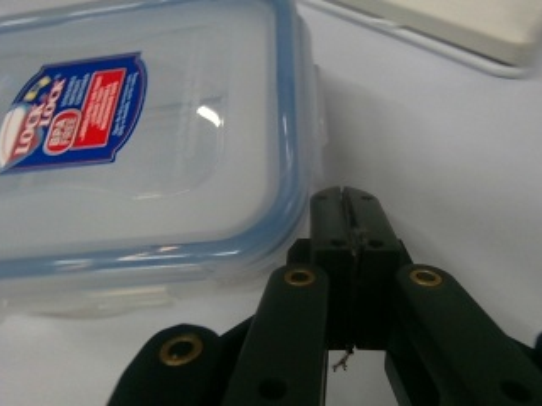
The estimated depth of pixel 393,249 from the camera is seven centimetres.
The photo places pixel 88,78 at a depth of eighteen centimetres.
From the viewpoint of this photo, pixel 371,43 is sixteen centimetres away.
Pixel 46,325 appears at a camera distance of thirteen centimetres.
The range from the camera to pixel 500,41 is thirteen centimetres.
